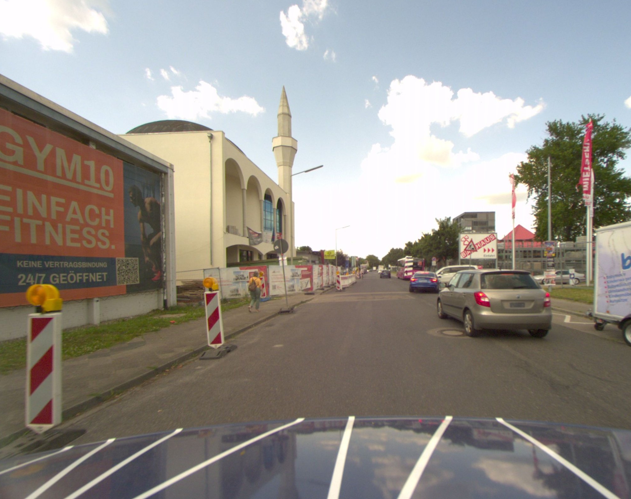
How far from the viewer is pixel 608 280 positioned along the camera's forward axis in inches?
218

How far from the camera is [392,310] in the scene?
11.4 metres

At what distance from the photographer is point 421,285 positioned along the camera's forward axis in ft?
53.8

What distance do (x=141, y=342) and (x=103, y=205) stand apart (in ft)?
27.7

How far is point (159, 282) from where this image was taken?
52.9 feet

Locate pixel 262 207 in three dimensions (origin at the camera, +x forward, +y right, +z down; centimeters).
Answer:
(3113, -513, -417)

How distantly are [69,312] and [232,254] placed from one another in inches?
659

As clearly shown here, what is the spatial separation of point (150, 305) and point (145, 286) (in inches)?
46.8

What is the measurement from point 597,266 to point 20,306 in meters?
16.3

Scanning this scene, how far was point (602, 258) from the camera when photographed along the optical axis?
19.0 feet

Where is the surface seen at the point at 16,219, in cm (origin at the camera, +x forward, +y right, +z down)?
(1040, -916, -85)

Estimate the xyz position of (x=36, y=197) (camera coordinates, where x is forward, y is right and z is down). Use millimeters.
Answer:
(10965, -9038, -1634)

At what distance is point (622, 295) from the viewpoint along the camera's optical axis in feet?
17.0

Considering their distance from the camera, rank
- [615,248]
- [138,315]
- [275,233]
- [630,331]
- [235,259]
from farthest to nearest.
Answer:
[275,233]
[235,259]
[138,315]
[615,248]
[630,331]

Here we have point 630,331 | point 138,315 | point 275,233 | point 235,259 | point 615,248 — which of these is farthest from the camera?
point 275,233

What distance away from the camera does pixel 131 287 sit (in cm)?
1437

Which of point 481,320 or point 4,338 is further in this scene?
point 4,338

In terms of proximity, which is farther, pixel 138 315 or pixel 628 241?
pixel 138 315

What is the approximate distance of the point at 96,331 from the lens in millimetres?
11986

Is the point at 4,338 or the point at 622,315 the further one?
the point at 4,338

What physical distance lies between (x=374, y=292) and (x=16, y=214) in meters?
17.1

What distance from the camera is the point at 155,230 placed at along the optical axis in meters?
16.2

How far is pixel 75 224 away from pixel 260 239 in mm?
18095
